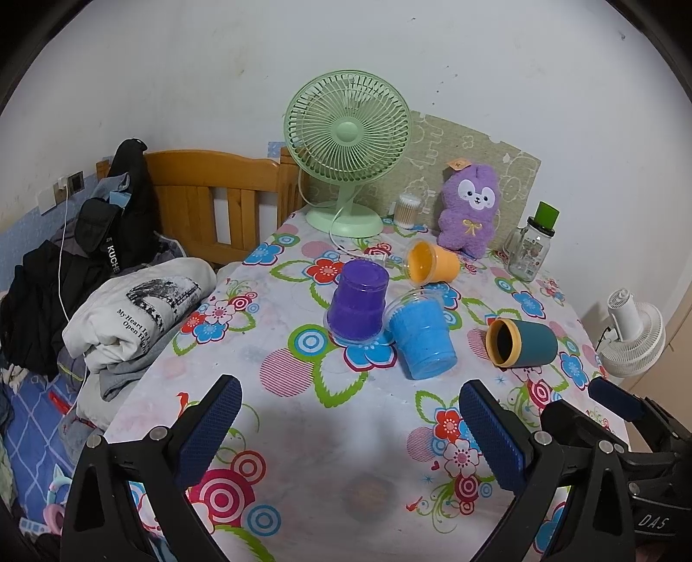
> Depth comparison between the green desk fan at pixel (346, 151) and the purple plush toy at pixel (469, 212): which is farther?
purple plush toy
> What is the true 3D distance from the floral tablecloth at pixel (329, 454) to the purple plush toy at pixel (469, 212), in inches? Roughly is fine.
21
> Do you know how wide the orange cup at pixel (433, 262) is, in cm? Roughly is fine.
6
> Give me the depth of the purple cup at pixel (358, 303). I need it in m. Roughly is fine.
0.28
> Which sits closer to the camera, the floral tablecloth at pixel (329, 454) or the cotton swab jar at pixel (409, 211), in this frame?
floral tablecloth
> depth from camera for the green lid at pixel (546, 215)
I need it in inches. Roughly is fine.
17
